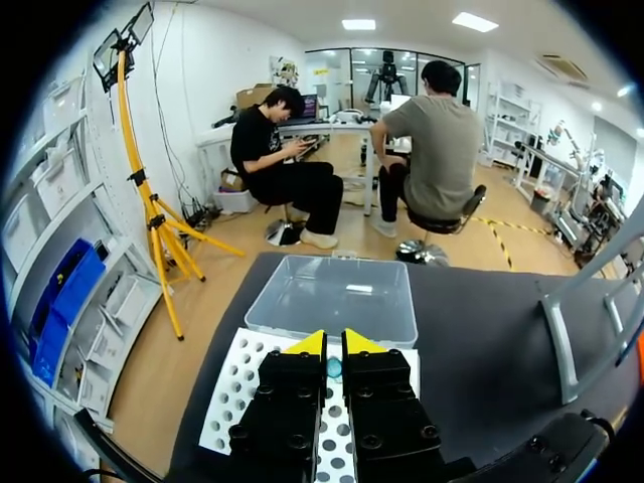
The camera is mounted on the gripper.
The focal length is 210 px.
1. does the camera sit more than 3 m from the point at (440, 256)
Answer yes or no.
no
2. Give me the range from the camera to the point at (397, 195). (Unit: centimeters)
approximately 135.7 cm
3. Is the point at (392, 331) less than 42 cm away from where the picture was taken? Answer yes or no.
yes
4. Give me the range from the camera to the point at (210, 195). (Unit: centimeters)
approximately 199.3 cm
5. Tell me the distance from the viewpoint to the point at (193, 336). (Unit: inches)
approximately 38.2 in
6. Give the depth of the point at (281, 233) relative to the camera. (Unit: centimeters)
approximately 157.5 cm
